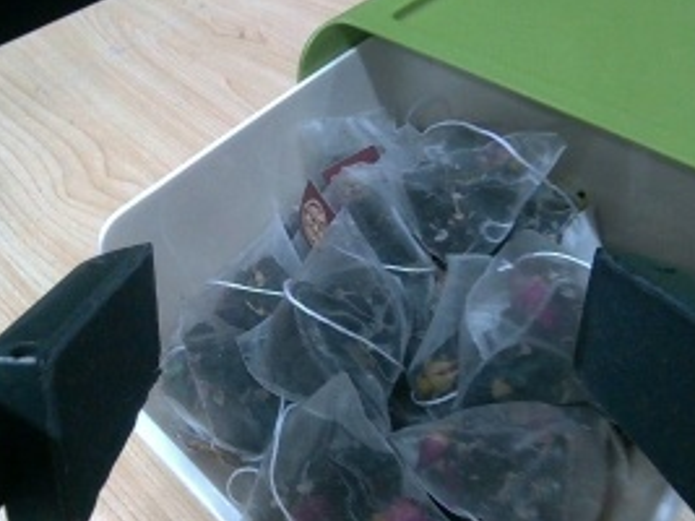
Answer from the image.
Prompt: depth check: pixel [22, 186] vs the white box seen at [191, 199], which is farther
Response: pixel [22, 186]

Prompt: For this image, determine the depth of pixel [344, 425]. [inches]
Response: ~5.0 inches

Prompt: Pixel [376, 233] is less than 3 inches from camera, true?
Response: nope

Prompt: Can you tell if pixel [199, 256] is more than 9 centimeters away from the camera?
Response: yep

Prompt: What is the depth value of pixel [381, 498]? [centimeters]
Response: ~12.7 centimeters

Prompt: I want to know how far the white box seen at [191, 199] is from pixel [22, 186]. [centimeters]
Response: ~21.5 centimeters

